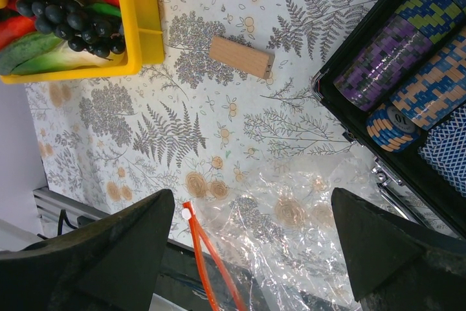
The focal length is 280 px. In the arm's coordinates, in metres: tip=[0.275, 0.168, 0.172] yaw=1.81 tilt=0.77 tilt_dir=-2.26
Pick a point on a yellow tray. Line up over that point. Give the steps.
Yellow tray: pixel (137, 16)
Where the gripper would land: (336, 135)
Offset right in the picture ≈ -0.224 m
Offset up in the picture ≈ 0.128 m
Picture right, in the arm's axes = (cos(yaw), sin(yaw)) = (cos(1.81), sin(1.81)) = (-0.237, 0.972)
Picture up, in the arm's axes = (-sin(yaw), cos(yaw)) = (-0.972, -0.237)
Move = offset right * picture right + offset up * picture up = -0.224 * (-0.237, 0.972) + 0.128 * (-0.972, -0.237) = (-0.071, -0.248) m
Target = tip + move = (0.275, 0.168) + (-0.071, -0.248) = (0.204, -0.080) m
Length of the move = sqrt((-0.071)^2 + (-0.248)^2) = 0.258 m
Lined up before the move (within 0.02 m)? 0.258 >= 0.02, so no
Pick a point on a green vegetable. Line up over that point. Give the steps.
Green vegetable: pixel (34, 43)
Where the gripper would land: (336, 135)
Offset right in the picture ≈ -0.368 m
Offset up in the picture ≈ 0.103 m
Picture right, in the arm's axes = (cos(yaw), sin(yaw)) = (cos(1.81), sin(1.81)) = (-0.237, 0.972)
Picture up, in the arm's axes = (-sin(yaw), cos(yaw)) = (-0.972, -0.237)
Move = offset right * picture right + offset up * picture up = -0.368 * (-0.237, 0.972) + 0.103 * (-0.972, -0.237) = (-0.013, -0.382) m
Target = tip + move = (0.275, 0.168) + (-0.013, -0.382) = (0.262, -0.214) m
Length of the move = sqrt((-0.013)^2 + (-0.382)^2) = 0.382 m
Lined up before the move (within 0.02 m)? 0.382 >= 0.02, so no
